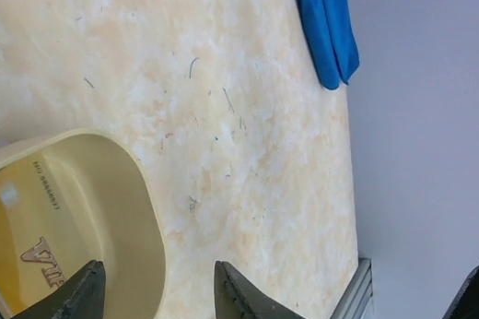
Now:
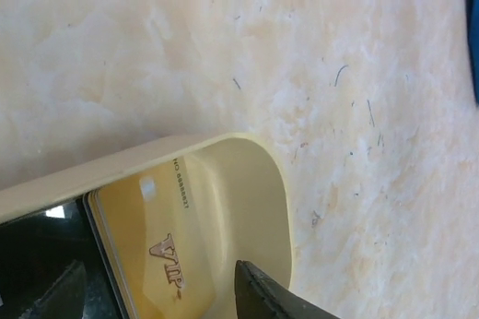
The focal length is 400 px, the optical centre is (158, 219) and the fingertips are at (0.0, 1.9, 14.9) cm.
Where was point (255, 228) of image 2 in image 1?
[127, 221]
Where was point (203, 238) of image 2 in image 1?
[81, 237]
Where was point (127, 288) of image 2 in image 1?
[2, 298]
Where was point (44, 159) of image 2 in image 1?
out of view
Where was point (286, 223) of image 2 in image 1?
[153, 212]
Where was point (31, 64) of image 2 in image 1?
out of view
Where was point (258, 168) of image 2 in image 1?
[115, 161]
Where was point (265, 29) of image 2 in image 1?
[110, 28]
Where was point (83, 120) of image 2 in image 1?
out of view
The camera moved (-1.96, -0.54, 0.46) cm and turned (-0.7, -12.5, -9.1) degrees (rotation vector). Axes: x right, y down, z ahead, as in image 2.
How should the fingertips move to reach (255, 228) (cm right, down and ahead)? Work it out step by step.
Match in image 1: (127, 221)
Lens distortion: small
Corrected for the turn = (127, 221) rotated by (0.7, 12.5, 9.1) degrees = (215, 218)
Disparity in x = 215 - 255 = -40 px
Pixels from centre = 215 - 158 = 57 px
Depth = (focal length * move right - pixels from centre * move ahead) / disparity = (400 * (-1.96) - 57 * 0.46) / (-40) = (-784 - 26.22) / (-40) = -810.22 / (-40) = 20.3 cm
Right of the camera = (x - centre x) * depth / focal length = (255 - 158) * 20.3 / 400 = 4.9 cm
Down from the camera = (y - centre y) * depth / focal length = (228 - 219) * 20.3 / 400 = 0.5 cm
Offset = (right, down, depth) - fingertips = (4.9, 0.5, 20.3) - (0.0, 1.9, 14.9) = (4.9, -1.4, 5.4) cm
Would closing now pinch that exact spot? no
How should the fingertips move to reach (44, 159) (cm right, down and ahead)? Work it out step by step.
Match in image 1: out of view, so can't triangulate
Depth by eye ≈ 15.3 cm
Right of the camera = (x - centre x) * depth / focal length = (44 - 158) * 15.3 / 400 = -4.4 cm
Down from the camera = (y - centre y) * depth / focal length = (159 - 219) * 15.3 / 400 = -2.3 cm
Offset = (right, down, depth) - fingertips = (-4.4, -2.3, 15.3) - (0.0, 1.9, 14.9) = (-4.4, -4.2, 0.4) cm
Would closing now pinch that exact spot? no
